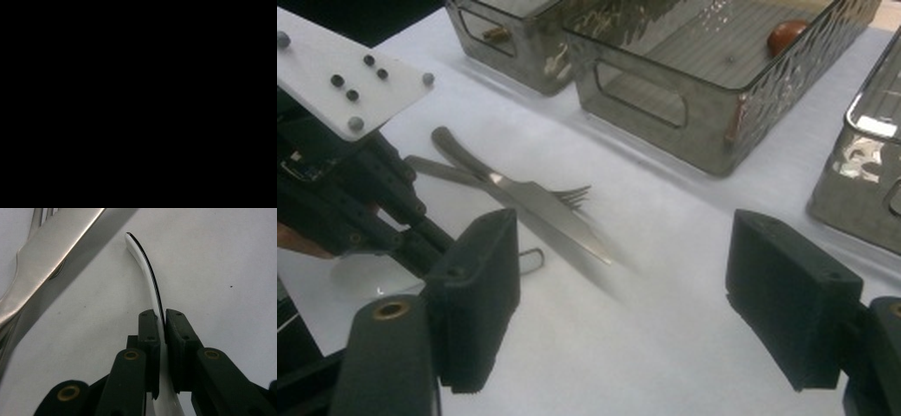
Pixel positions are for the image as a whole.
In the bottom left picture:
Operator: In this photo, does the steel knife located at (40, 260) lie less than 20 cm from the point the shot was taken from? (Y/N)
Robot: Y
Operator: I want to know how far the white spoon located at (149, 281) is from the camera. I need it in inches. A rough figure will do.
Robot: I'd estimate 5 in.
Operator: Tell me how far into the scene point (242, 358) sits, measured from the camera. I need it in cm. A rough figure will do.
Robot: Approximately 12 cm.
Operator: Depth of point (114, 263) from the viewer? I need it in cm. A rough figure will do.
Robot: The camera is 12 cm from point (114, 263).
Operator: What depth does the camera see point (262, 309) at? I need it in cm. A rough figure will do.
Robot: The camera is 13 cm from point (262, 309).
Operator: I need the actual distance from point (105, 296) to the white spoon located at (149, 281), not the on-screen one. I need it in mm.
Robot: Around 29 mm, point to point.
